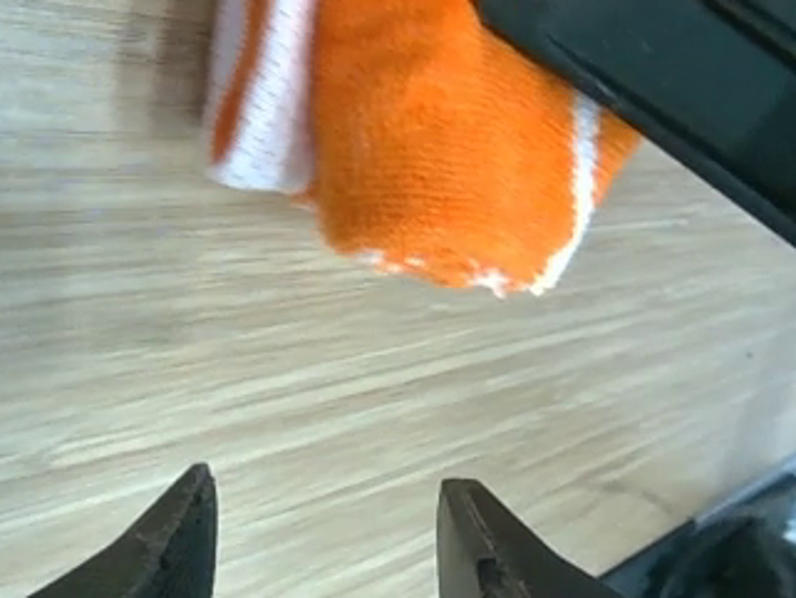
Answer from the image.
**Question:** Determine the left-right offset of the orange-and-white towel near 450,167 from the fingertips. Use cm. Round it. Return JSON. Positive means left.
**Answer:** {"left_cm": -2}

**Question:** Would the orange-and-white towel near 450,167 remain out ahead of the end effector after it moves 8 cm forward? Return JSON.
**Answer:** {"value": false}

